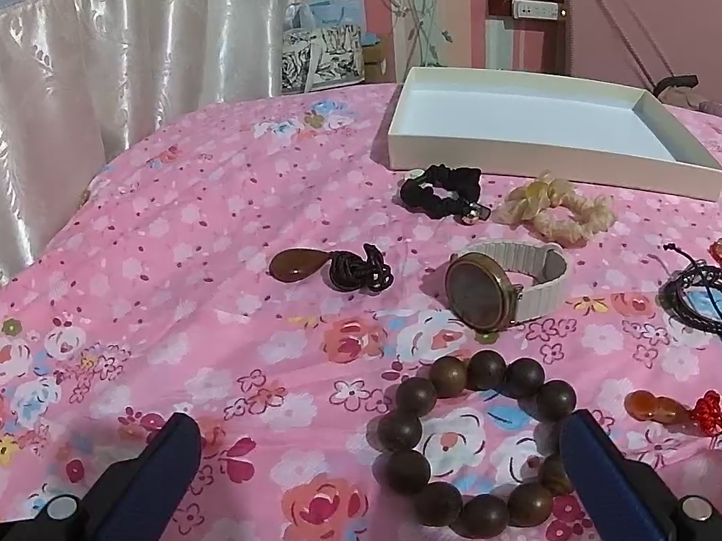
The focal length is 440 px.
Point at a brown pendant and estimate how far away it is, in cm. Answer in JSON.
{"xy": [289, 266], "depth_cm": 28.4}
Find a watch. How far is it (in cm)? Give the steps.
Pixel: (486, 301)
Edge pixels: (445, 286), (566, 286)
Span in pixels = 566 − 445 = 121 px
True span ≈ 6.8 cm
Distance from the camera = focal length × true span / span in pixels = 440 × 6.8 / 121 = 24.7 cm
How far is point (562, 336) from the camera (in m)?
0.229
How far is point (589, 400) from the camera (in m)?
0.197
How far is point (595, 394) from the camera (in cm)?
19.9
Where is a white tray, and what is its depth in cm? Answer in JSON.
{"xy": [498, 121], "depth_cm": 45.2}
